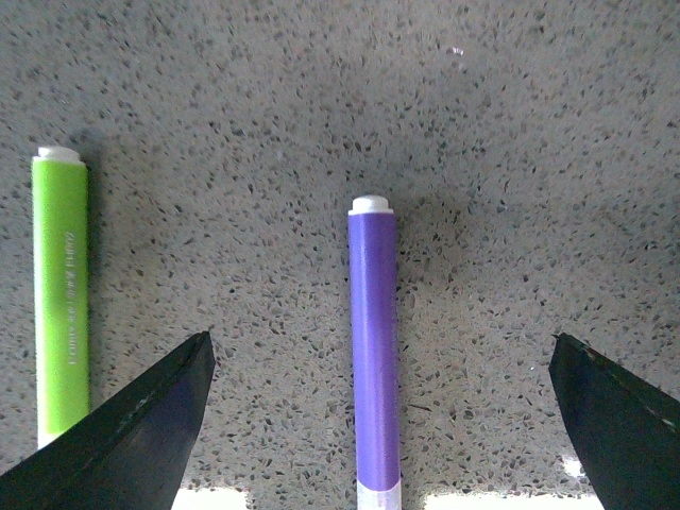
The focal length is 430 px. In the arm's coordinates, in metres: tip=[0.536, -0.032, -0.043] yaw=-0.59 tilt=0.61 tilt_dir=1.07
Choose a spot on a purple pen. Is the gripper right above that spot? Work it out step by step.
Purple pen: at (372, 217)
Where the gripper would land: (371, 336)
Gap right in the image ≈ 0.000 m
Gap up in the image ≈ 0.038 m
Image right, in the arm's axes = (cos(yaw), sin(yaw)) = (cos(-0.59), sin(-0.59)) = (0.831, -0.556)
Image up, in the arm's axes = (-sin(yaw), cos(yaw)) = (0.556, 0.831)
Move = gap right · image right + gap up · image up = 0.000 · (0.831, -0.556) + 0.038 · (0.556, 0.831) = (0.021, 0.032) m
Target = tip + move = (0.536, -0.032) + (0.021, 0.032) = (0.557, 0.000) m
Distance to move = √(0.021² + 0.032²) = 0.038 m
Lined up (within 0.02 m)? 0.038 ≥ 0.02, so no
